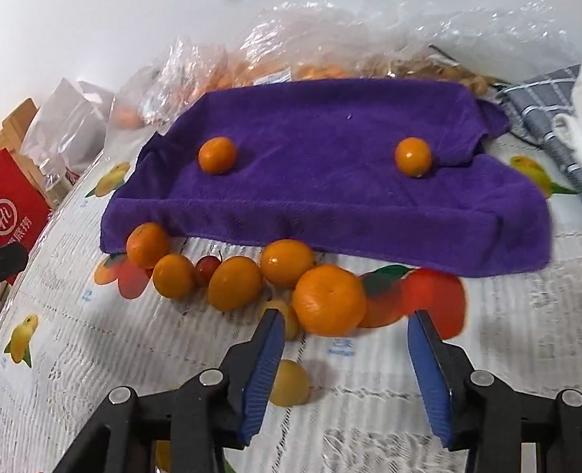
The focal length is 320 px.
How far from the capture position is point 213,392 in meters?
0.068

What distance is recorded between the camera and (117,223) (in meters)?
0.271

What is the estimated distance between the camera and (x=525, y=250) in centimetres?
17.0

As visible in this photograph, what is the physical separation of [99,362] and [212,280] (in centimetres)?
13.0

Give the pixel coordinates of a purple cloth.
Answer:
(330, 196)

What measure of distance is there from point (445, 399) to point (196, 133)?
38.1cm

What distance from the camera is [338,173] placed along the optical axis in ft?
0.887

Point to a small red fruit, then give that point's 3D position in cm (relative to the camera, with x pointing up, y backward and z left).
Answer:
[207, 268], at (-2.2, -21.9, 5.9)

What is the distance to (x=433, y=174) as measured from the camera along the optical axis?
0.242m

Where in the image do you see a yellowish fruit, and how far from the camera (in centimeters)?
(289,384), 15.4 centimeters

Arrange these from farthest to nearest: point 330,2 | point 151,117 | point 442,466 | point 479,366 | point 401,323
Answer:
point 151,117, point 330,2, point 401,323, point 479,366, point 442,466

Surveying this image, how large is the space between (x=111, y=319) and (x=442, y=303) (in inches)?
10.17

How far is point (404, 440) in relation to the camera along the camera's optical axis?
0.134 m

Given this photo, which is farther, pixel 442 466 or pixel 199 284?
pixel 199 284

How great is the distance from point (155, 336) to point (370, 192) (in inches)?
7.93

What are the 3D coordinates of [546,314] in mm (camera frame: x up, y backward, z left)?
(-51, -150, -160)

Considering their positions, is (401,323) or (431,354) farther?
(401,323)

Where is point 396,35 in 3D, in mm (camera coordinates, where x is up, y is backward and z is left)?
(250, -320, -120)

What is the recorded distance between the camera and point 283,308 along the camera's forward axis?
18.6 centimetres

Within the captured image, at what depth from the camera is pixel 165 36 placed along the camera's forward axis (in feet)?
1.543
